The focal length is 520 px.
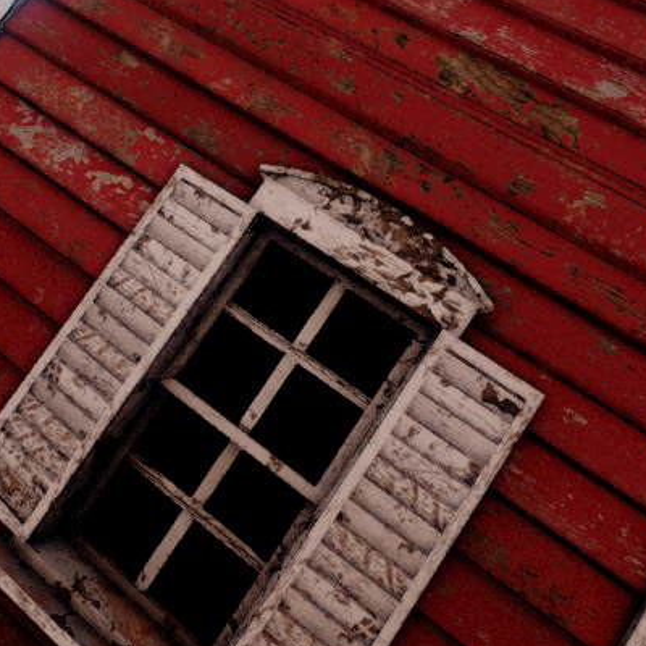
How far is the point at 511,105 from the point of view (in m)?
1.83

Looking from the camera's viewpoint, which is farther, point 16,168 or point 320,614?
point 16,168

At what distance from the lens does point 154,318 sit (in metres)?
1.81

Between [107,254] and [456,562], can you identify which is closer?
[456,562]

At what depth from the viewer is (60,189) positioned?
199cm

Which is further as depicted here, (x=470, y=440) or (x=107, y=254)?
(x=107, y=254)

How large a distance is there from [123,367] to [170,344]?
18 cm

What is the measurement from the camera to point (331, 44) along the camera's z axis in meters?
1.91

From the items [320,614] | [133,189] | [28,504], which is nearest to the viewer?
[320,614]

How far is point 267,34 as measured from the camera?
195cm

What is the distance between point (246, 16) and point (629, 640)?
2.44 metres

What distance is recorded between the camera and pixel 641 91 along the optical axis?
178cm

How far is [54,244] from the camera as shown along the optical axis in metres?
1.95

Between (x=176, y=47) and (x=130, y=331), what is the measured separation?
117 centimetres

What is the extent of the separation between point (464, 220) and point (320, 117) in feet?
2.18

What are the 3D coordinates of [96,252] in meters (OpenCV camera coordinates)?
(-0.87, -0.28, 1.93)

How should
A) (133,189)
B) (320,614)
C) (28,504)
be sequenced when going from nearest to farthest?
(320,614)
(28,504)
(133,189)

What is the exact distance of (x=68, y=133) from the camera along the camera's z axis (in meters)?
2.02

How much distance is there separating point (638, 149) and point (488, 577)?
4.88ft

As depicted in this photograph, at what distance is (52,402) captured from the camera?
6.02 ft

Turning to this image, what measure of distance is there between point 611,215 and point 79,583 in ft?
7.05

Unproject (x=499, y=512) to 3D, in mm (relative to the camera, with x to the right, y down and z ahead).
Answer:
(545, 580, 1693)

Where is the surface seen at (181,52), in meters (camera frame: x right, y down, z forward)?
(-0.58, -1.11, 1.99)
